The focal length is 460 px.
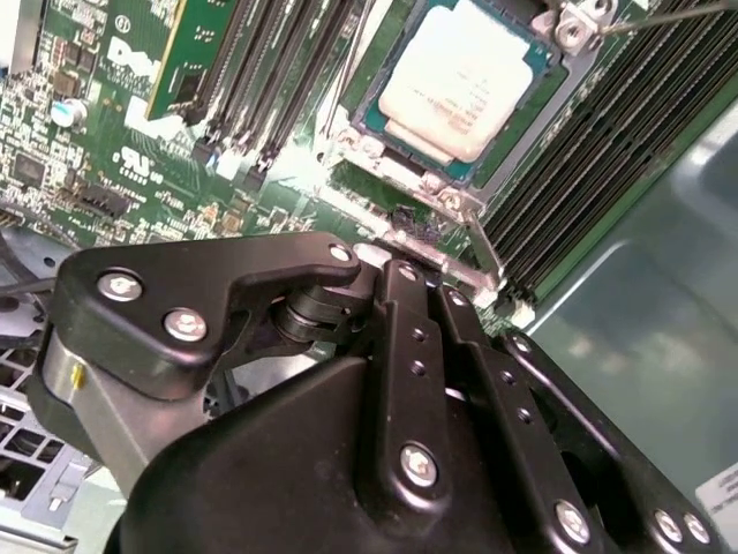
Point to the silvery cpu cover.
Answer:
[430,245]

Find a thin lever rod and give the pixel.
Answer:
(492, 251)

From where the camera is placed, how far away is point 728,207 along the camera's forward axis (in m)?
0.151

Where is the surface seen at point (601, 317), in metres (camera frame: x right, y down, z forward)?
(0.092, 0.017, 0.179)

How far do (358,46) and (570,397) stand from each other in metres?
0.129

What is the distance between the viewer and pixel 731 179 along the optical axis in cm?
15.5

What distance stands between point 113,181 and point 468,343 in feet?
0.533

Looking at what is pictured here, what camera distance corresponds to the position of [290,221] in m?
0.195

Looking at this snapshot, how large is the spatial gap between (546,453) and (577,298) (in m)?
0.134

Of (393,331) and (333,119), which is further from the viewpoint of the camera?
(333,119)

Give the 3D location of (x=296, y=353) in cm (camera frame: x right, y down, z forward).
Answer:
(-1.7, 1.9, 11.2)

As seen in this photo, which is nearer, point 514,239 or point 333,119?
point 333,119

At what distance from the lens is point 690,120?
0.545ft

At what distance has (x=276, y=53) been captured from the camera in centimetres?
15.8

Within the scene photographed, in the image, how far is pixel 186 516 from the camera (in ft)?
0.162

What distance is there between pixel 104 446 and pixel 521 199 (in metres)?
0.164

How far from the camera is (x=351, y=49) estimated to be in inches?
6.22

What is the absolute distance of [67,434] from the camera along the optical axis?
80 millimetres

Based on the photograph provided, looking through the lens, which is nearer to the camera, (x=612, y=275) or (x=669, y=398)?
(x=669, y=398)
